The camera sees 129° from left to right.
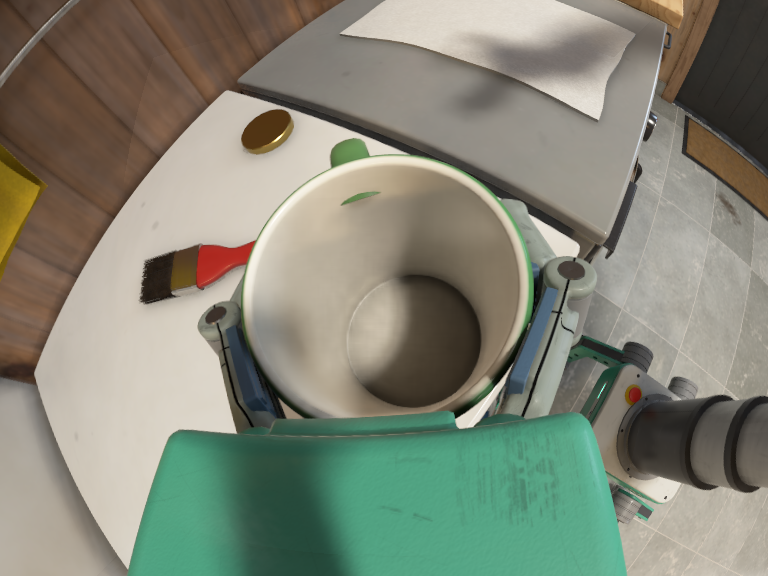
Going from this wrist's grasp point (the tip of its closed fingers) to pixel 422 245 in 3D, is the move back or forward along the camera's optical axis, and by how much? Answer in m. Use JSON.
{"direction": "forward", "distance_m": 0.019}

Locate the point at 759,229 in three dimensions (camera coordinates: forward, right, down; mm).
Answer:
(932, 1873, -292)

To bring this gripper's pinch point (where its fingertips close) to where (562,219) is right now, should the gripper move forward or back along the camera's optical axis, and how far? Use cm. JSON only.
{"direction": "forward", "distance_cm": 16.2}

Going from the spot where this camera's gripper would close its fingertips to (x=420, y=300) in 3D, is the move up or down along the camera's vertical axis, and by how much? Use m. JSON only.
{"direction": "down", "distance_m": 0.021}

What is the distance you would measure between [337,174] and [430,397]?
0.362ft

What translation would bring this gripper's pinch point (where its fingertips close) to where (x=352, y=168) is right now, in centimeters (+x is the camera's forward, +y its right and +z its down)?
(-2.7, -1.2, -2.2)

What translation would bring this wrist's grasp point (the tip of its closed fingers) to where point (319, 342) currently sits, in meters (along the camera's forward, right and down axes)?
(0.010, -0.029, 0.037)

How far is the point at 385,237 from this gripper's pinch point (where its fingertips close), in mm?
15

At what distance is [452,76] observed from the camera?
14.14 inches

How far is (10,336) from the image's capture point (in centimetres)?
31.0

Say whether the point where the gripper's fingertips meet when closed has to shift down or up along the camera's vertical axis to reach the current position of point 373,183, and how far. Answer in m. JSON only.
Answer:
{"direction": "up", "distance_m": 0.019}

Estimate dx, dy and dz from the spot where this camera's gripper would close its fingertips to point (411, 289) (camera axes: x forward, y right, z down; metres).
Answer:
(0.050, 0.012, 0.015)

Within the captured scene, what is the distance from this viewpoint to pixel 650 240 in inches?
41.61

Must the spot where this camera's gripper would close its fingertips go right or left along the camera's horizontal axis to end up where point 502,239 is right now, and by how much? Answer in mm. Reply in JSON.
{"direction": "right", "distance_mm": 30}

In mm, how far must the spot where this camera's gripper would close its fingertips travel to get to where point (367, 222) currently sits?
13

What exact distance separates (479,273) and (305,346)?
7.1cm

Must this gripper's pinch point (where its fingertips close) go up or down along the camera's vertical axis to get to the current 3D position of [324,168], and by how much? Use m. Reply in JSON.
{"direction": "up", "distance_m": 0.111}

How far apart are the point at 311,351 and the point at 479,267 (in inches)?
2.75

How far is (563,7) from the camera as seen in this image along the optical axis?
0.386 metres

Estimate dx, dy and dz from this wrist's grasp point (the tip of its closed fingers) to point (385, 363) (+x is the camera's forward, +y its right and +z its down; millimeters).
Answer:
(40, -2, 52)
